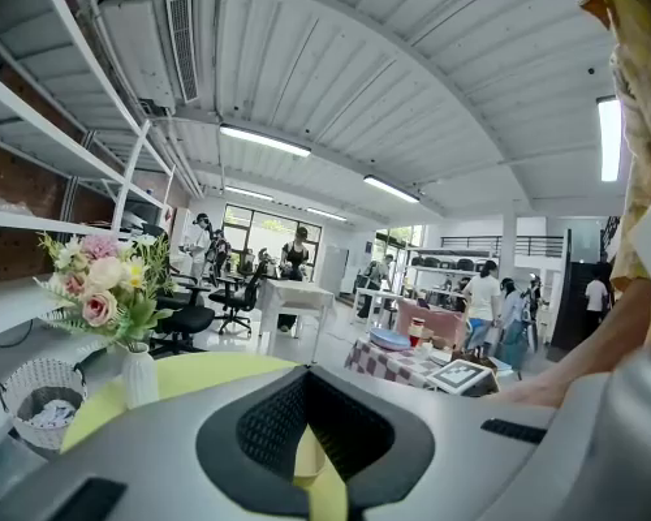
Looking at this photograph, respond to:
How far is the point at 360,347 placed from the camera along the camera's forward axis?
1.081 m

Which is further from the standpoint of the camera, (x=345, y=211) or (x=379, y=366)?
(x=345, y=211)

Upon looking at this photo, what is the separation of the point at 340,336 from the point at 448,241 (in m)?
4.291

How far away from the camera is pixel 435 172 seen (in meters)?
3.203

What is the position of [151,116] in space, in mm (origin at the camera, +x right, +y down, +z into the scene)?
(-2190, -1951, 1700)

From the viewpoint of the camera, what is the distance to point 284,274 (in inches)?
98.93

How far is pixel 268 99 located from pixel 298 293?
2.461 m

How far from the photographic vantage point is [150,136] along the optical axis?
2.014 m

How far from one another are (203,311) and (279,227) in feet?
12.602

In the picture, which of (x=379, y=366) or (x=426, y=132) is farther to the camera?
(x=426, y=132)

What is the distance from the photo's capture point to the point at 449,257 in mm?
4098

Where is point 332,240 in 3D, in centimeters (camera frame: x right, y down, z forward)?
(19.3, -53.6, 521.3)

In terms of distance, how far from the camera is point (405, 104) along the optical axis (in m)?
1.935

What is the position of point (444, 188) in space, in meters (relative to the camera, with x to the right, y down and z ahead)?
(2.378, -1.453, 3.582)

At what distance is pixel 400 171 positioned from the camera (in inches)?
136.36

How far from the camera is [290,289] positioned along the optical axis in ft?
6.008

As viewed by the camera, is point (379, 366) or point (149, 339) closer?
point (379, 366)

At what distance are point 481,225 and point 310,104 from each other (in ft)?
17.171

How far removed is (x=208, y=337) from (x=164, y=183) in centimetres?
213.6

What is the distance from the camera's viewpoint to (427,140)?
96.38 inches

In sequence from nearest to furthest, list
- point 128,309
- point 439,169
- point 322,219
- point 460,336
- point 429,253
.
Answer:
point 128,309 < point 460,336 < point 439,169 < point 429,253 < point 322,219

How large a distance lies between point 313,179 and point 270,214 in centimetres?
149.7

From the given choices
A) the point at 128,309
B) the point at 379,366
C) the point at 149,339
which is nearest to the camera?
the point at 128,309
